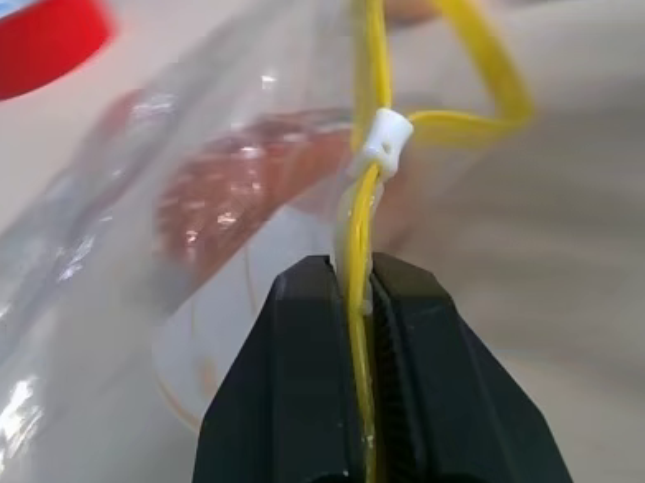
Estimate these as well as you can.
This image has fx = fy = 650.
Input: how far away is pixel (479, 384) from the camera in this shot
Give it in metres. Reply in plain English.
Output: Roughly 0.068 m from the viewpoint.
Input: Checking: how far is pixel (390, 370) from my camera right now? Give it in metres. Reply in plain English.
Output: I'd say 0.073 m.
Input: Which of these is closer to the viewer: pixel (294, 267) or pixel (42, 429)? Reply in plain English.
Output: Pixel (294, 267).
